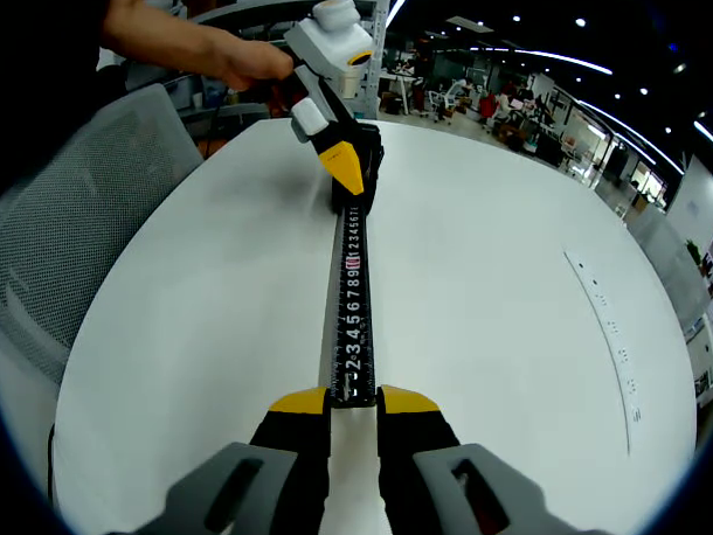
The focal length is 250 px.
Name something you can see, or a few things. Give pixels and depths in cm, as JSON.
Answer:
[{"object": "blade", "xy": [354, 321], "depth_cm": 14.7}]

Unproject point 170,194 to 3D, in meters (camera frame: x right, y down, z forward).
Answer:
(-0.278, -0.111, 0.280)

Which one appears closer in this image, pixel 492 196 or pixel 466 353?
pixel 466 353

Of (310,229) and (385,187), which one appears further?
(385,187)

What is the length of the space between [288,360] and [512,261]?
24.6 cm

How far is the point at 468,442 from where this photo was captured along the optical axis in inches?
4.60

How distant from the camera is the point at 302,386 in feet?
0.46

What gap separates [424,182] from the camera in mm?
332

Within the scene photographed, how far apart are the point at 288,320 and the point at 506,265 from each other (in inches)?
8.74

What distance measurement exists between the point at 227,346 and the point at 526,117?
528.4 centimetres

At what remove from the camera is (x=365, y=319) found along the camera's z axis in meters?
0.15

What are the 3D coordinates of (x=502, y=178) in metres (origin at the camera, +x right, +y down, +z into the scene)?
(0.285, -0.177, 0.402)

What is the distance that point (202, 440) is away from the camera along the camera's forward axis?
0.10m

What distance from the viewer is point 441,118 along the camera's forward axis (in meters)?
3.54

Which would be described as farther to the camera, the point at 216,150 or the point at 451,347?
the point at 216,150

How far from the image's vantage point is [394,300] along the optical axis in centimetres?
19.0

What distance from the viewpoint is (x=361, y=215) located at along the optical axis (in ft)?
0.74

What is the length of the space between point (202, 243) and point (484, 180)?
43.2cm
